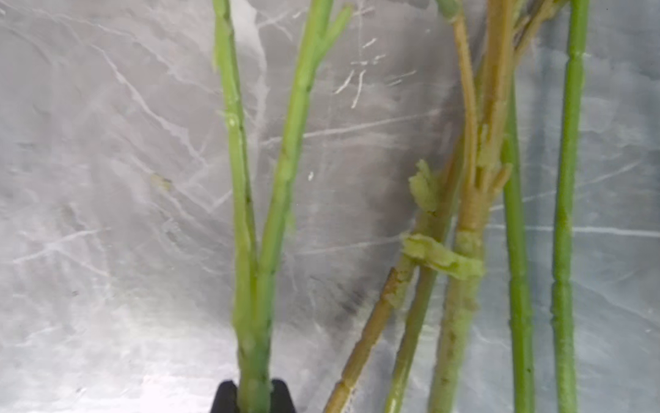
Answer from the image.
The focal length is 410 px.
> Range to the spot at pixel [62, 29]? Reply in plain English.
13.1 cm.
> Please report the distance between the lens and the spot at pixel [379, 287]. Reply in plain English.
Somewhere near 15.3 cm.
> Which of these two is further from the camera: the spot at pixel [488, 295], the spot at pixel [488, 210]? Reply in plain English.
The spot at pixel [488, 295] is further away.
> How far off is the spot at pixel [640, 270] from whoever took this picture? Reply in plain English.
16.6 cm.
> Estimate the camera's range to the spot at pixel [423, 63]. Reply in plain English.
15.1 cm or so.
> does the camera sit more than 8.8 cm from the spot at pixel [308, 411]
yes
